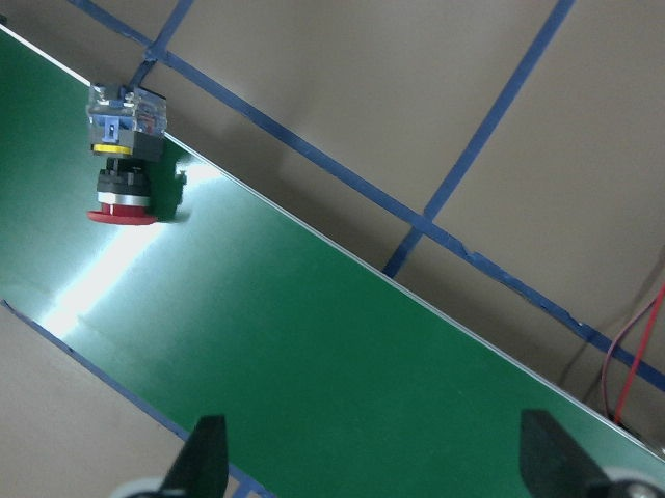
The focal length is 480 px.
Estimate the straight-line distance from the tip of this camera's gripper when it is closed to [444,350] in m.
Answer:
0.13

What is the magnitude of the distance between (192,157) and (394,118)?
0.473 ft

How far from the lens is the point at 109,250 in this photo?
304 mm

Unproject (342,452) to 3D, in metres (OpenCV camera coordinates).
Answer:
(0.002, 0.124, 0.288)

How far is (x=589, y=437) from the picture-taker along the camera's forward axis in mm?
271

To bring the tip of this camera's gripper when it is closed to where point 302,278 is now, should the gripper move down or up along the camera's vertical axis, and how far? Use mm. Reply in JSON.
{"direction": "up", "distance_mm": 40}

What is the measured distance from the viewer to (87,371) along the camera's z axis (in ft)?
1.26

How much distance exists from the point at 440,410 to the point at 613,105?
23.5cm

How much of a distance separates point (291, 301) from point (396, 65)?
0.19 m

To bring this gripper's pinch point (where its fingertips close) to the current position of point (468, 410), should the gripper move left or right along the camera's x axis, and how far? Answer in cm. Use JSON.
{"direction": "right", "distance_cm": 6.4}

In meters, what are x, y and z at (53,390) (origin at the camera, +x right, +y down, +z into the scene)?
(-0.233, 0.118, 0.390)

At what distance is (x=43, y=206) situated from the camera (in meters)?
0.31

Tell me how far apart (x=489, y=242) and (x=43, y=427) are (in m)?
0.39

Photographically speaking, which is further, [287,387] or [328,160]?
[328,160]

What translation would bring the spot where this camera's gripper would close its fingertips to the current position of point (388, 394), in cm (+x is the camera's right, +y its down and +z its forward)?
(1.8, 2.8, 12.5)

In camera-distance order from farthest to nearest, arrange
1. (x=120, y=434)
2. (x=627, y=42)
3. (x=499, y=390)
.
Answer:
(x=120, y=434)
(x=627, y=42)
(x=499, y=390)

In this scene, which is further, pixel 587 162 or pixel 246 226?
pixel 587 162

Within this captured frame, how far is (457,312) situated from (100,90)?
27.2 centimetres

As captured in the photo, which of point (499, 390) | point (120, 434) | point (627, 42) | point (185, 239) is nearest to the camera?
point (499, 390)

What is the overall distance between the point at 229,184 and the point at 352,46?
0.14 metres

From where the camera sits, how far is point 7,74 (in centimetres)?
31.1

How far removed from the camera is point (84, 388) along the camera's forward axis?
38.6cm

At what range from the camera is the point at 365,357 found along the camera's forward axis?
286mm

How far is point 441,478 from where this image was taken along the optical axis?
0.28 meters

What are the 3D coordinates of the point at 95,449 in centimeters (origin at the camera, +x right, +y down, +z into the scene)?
(-19.7, 16.5, 38.7)

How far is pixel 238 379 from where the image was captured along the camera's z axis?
295 mm

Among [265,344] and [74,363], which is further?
[74,363]
